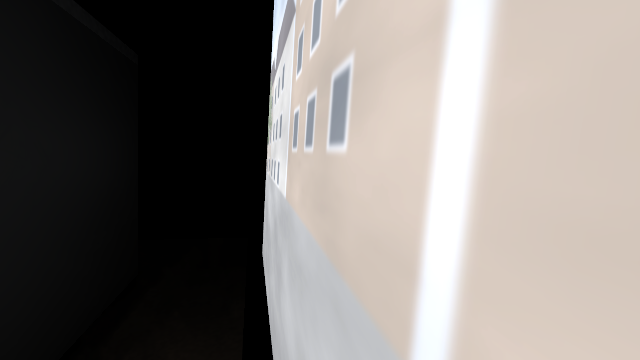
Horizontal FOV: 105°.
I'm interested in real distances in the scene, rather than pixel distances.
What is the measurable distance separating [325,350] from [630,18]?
912 mm

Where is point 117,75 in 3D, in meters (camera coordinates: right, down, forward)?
(-2.067, -1.067, 2.516)

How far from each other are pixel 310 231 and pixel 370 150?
0.586 m

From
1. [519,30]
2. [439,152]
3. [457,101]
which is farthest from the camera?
[439,152]

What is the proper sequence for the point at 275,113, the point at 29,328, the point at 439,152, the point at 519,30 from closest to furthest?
1. the point at 519,30
2. the point at 439,152
3. the point at 29,328
4. the point at 275,113

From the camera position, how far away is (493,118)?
0.868 feet

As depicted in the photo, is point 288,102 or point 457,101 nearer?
point 457,101

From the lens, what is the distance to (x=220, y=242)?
448.5 cm

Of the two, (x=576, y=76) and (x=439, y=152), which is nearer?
(x=576, y=76)

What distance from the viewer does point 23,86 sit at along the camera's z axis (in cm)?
149.8

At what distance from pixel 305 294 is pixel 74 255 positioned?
2.142m

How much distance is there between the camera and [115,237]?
8.543 feet

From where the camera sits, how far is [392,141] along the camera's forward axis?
0.454 meters

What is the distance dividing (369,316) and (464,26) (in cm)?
52.2

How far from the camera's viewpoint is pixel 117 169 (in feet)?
8.493

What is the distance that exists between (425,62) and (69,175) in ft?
8.541

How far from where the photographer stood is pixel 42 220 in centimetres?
167.6

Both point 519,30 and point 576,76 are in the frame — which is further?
point 519,30

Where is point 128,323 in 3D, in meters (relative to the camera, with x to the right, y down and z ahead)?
(-1.800, 1.349, 2.317)

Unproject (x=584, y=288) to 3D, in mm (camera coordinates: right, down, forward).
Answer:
(202, 83, 188)

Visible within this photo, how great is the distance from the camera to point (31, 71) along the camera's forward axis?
1.548m

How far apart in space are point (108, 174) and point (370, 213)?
2.906 meters

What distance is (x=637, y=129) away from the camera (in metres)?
0.165
